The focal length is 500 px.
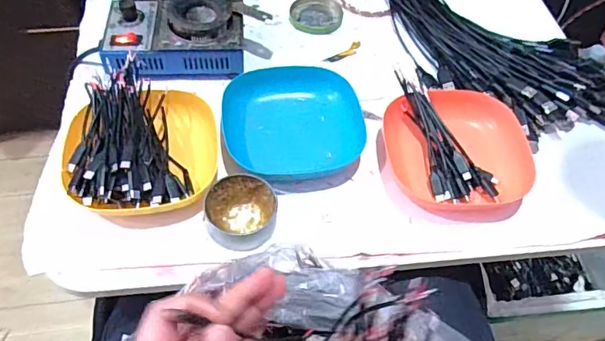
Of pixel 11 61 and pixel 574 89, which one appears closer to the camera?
pixel 574 89

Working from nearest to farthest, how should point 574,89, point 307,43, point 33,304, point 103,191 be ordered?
point 103,191 → point 574,89 → point 307,43 → point 33,304

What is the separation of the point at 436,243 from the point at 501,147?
0.124 m

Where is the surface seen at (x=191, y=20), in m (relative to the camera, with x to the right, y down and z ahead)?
(-0.120, -0.162, 0.536)

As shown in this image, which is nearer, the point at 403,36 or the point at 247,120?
the point at 247,120

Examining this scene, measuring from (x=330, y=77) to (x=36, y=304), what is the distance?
753 mm

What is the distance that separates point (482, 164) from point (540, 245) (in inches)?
3.67

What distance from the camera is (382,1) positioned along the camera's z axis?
0.647 m

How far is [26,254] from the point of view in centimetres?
42.6

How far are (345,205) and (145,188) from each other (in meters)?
0.183

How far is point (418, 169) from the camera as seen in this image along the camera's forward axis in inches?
19.23

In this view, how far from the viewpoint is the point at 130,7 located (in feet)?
1.770

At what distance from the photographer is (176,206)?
437 millimetres

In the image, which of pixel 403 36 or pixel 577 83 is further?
pixel 403 36

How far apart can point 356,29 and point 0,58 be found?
821mm

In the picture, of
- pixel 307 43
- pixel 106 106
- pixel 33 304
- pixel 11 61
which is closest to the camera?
pixel 106 106

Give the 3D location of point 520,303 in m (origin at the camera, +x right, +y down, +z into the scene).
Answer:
(0.324, 0.197, 0.735)

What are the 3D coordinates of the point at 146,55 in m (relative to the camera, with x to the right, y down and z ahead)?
(-0.164, -0.121, 0.521)

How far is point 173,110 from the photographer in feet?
1.693

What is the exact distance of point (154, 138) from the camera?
1.515 ft

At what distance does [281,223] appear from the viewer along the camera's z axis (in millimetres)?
446

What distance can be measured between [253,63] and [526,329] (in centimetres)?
60.4

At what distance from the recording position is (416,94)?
0.505 m
